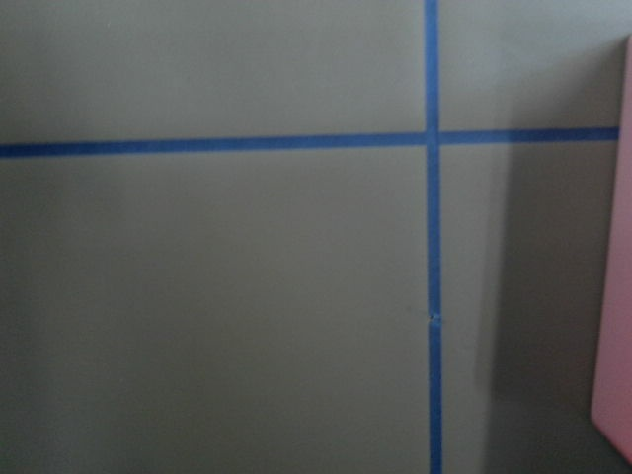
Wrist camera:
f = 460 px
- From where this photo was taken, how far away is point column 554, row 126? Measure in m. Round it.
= 0.33
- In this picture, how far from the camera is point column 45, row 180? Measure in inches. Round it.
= 13
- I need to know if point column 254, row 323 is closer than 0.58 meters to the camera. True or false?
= true
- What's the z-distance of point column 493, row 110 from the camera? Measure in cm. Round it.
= 33
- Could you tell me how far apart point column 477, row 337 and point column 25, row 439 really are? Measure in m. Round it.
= 0.36
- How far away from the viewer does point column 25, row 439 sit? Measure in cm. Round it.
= 35
